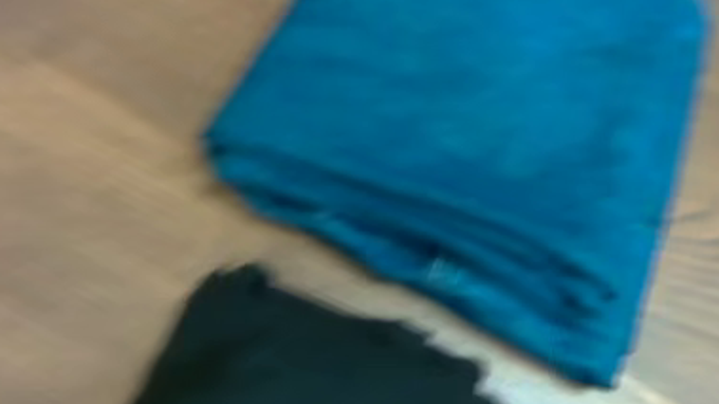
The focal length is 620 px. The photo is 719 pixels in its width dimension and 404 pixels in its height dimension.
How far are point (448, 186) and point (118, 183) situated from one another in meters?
0.171

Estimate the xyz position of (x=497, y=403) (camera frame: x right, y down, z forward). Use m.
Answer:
(0.064, 0.093, 0.274)

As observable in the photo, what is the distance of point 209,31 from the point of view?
0.376 metres

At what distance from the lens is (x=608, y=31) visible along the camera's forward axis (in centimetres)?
34.3

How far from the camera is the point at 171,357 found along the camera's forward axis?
27.9cm

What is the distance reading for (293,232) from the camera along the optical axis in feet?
1.083

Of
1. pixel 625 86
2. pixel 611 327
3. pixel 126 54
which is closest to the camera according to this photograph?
pixel 611 327

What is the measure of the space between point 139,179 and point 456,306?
17.7 cm

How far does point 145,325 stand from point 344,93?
0.147 meters

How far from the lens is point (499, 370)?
31.0 centimetres

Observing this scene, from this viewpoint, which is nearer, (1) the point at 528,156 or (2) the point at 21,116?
(1) the point at 528,156

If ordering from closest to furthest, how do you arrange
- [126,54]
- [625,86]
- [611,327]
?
[611,327]
[625,86]
[126,54]

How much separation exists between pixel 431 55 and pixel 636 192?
13.0 cm

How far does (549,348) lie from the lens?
293 millimetres

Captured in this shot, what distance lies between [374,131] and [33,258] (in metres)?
0.176

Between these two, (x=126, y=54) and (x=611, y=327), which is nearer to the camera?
(x=611, y=327)

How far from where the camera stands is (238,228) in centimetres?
32.9

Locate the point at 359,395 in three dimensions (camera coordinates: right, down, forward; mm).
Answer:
(0, 84, 264)

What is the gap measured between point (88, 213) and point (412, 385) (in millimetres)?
185

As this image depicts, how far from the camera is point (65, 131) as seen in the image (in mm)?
343

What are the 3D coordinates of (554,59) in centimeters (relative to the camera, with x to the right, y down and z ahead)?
(10.8, -7.8, 33.4)

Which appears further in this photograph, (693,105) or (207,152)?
(693,105)

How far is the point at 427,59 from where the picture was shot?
0.320 m
